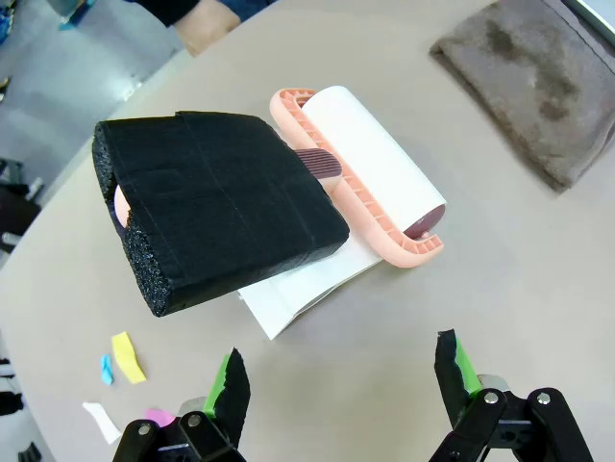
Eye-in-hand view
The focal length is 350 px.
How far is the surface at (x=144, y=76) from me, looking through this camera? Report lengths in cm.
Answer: 157 centimetres
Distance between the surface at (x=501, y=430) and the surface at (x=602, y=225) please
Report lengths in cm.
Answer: 22 centimetres
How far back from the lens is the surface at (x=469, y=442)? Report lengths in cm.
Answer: 7 centimetres
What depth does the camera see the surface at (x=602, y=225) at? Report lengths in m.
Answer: 0.21 metres
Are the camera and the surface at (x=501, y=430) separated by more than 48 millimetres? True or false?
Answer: true
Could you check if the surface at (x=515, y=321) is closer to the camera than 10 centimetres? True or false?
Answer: false
